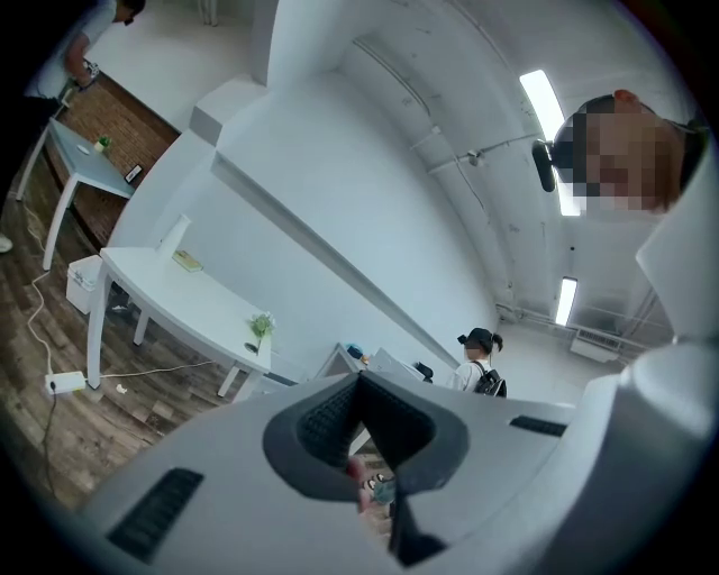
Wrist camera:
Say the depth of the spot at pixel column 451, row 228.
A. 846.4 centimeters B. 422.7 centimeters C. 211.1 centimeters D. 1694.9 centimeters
C
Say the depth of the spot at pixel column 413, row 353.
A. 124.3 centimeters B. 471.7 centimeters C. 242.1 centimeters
C
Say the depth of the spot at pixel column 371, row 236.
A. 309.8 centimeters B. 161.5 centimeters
B
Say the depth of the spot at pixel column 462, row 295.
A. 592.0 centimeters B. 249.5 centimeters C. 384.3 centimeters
B
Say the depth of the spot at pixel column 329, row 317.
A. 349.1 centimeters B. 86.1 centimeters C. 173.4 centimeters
C
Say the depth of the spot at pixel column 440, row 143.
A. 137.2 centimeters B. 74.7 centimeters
A
